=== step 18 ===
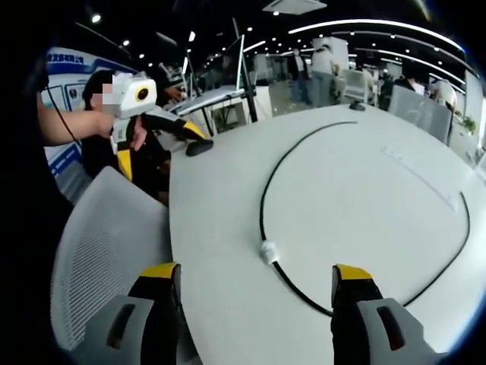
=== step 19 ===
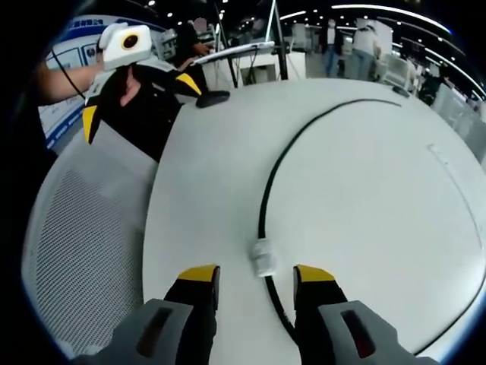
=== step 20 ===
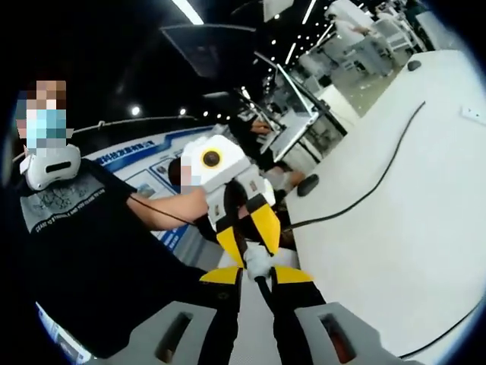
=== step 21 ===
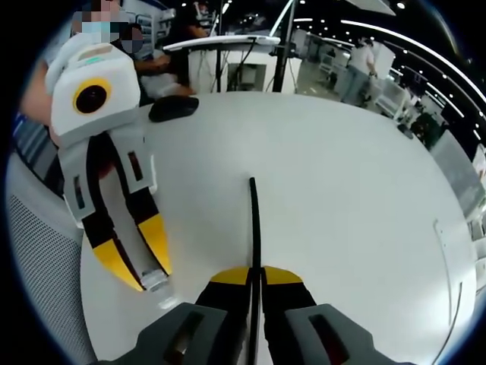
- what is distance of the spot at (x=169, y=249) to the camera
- about 12.3 centimeters
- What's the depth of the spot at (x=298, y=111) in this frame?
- about 30.0 centimeters
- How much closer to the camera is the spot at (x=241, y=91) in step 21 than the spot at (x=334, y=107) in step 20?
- 121.2 centimeters
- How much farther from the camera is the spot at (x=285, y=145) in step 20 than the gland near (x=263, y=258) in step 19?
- 51.5 centimeters
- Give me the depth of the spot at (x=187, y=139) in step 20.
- about 300.3 centimeters
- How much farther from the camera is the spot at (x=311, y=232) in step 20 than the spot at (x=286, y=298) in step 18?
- 23.3 centimeters
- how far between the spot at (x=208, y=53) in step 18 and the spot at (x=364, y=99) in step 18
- about 423.0 centimeters
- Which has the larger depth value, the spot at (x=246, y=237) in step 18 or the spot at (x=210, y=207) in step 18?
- the spot at (x=210, y=207) in step 18
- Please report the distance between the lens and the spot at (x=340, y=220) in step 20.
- about 33.3 centimeters
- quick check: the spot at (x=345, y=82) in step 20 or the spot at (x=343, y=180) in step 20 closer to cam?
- the spot at (x=343, y=180) in step 20
